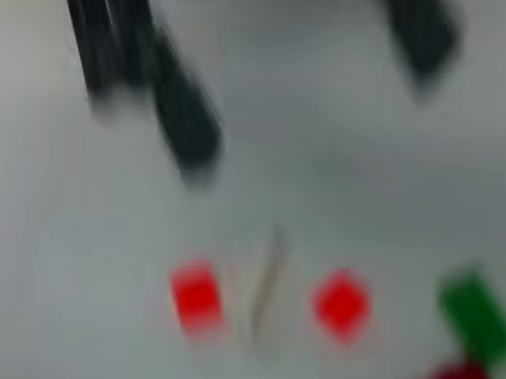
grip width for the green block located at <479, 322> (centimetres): 1.8
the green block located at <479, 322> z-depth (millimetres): 316
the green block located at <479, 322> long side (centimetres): 3.6
